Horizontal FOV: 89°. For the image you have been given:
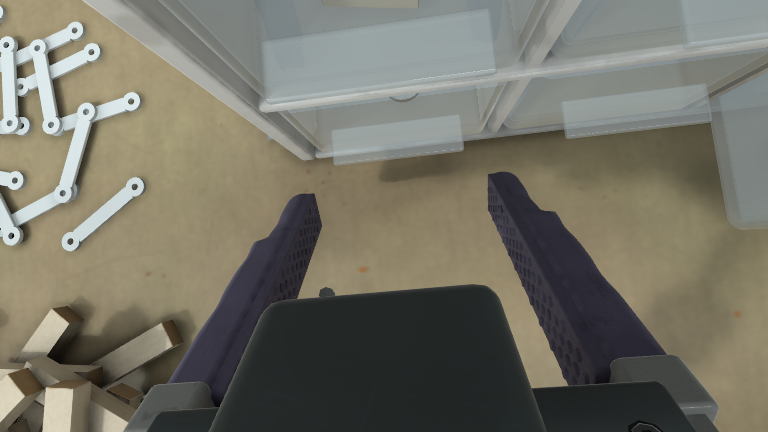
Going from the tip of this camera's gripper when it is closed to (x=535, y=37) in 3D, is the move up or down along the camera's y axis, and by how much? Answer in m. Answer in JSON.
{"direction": "up", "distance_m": 0.047}

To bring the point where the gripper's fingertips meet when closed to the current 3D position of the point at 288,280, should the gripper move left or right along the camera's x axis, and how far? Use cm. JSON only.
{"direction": "left", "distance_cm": 3.8}

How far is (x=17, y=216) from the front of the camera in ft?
0.748

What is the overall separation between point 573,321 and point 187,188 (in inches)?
8.20

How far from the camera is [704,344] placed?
0.617 feet

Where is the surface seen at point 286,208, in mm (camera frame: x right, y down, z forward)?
(-39, -3, 156)

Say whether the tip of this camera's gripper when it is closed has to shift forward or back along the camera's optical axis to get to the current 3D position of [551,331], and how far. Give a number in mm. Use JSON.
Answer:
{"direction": "back", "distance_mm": 73}

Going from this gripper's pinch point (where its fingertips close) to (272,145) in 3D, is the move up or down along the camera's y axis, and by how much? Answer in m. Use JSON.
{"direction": "up", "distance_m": 0.033}

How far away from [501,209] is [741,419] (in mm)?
167

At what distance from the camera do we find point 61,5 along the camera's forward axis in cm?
23.8

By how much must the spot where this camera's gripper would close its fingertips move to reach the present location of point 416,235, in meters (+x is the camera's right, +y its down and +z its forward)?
(0.010, 0.017, 0.038)

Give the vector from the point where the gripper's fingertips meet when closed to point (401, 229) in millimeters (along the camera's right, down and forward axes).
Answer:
(2, 14, 39)

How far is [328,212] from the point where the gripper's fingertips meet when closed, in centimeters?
5.8

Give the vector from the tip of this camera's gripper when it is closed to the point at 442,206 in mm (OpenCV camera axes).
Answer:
(23, 2, 37)

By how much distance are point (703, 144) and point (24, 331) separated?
38.2 cm

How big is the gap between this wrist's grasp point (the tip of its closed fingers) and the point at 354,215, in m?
0.048

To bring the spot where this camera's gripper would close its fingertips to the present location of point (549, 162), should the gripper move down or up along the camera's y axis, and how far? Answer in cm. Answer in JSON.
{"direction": "up", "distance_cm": 2.1}

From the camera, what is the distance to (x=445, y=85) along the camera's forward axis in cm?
13.2

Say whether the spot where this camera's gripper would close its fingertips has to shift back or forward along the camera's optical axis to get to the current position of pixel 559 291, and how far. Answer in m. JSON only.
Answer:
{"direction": "back", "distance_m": 0.075}

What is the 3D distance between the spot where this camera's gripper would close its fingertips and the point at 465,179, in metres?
0.053
